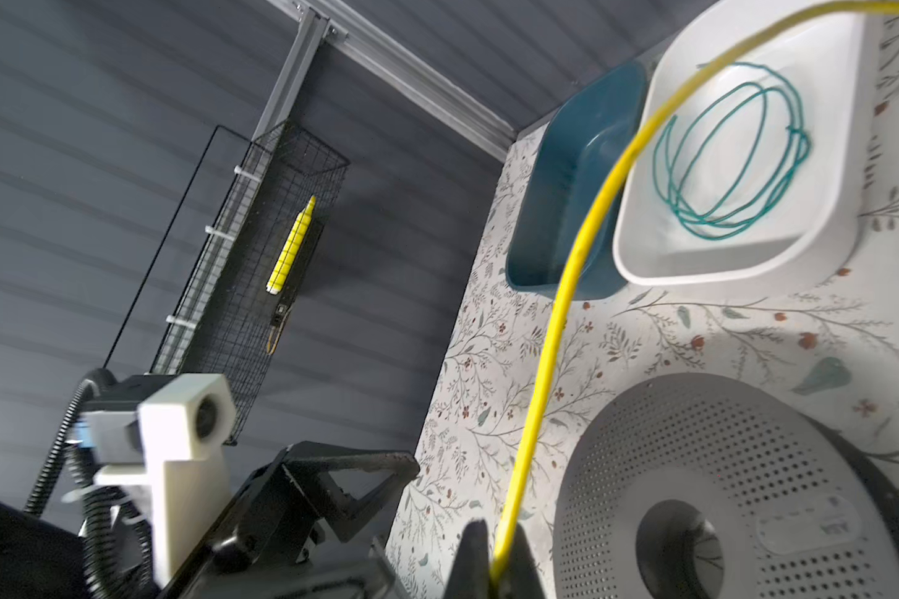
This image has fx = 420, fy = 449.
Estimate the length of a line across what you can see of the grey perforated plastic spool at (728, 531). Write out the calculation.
Real size ≈ 19.0 cm
Edge pixels: (554, 531), (886, 531)
Apparent size = 886 − 554 = 332 px
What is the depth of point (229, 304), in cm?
60.0
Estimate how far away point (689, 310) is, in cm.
35.7
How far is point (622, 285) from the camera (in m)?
0.420
